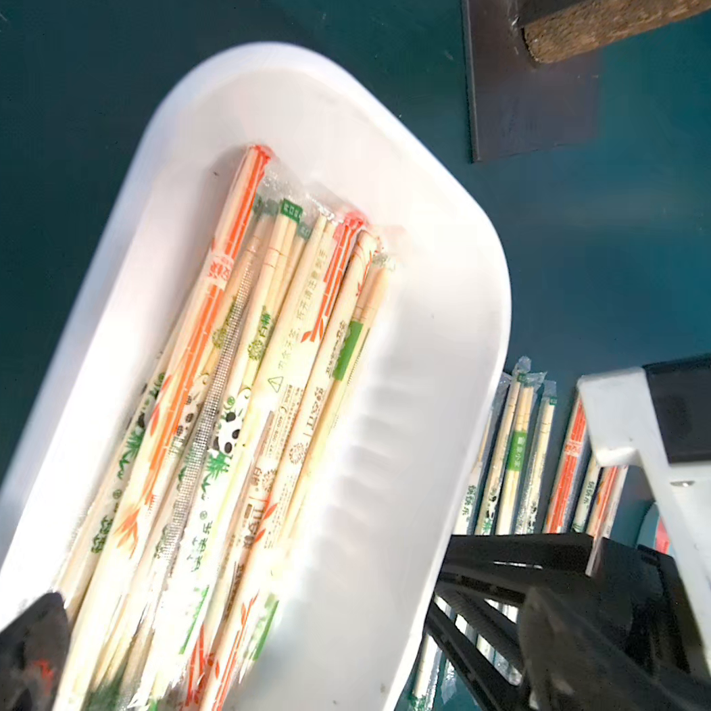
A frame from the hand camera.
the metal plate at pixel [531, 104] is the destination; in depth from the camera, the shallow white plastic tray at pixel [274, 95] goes farther
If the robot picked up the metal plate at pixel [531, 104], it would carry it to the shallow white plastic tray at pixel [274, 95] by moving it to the left in the frame.
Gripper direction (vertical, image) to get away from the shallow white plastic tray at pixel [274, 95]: down.
